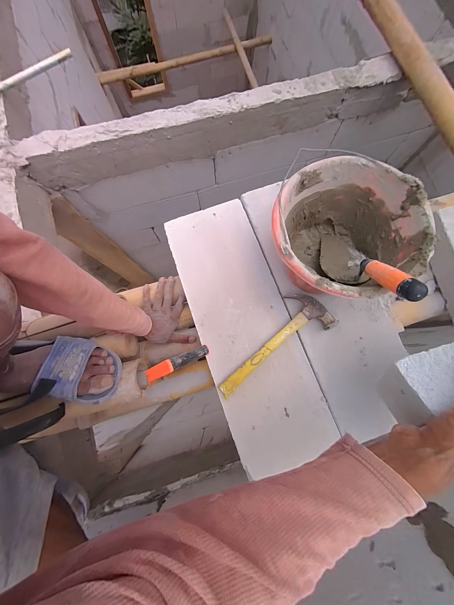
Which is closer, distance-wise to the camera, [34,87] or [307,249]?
[307,249]

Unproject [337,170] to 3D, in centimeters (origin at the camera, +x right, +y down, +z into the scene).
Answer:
(19.5, -23.2, 38.9)

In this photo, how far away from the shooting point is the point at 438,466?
8.44 inches

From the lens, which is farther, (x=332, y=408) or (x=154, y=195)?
(x=154, y=195)

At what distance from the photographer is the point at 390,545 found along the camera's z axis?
294 mm

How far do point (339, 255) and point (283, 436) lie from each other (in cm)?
37.8

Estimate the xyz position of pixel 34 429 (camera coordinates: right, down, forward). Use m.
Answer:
(-0.306, 0.202, 0.351)

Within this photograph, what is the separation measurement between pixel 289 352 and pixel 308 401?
0.340 feet

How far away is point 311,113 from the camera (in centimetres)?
89.8

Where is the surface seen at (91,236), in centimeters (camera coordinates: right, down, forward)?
(-69.2, -34.0, 113.0)

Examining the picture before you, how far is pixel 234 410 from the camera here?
44.2 cm

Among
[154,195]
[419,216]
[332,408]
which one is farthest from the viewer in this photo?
[154,195]

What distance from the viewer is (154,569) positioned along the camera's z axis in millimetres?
167

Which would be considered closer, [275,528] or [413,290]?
[275,528]

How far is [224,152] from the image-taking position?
3.062ft

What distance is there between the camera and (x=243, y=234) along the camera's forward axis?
52.6cm

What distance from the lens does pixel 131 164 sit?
0.865 metres

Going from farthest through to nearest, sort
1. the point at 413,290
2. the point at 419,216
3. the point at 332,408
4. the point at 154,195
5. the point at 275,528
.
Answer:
the point at 154,195
the point at 332,408
the point at 419,216
the point at 413,290
the point at 275,528

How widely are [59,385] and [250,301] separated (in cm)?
39.1

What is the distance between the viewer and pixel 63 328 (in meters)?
0.461

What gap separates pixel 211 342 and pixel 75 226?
3.214 ft

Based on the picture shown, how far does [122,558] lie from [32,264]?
0.297 meters

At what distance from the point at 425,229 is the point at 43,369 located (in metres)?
0.674
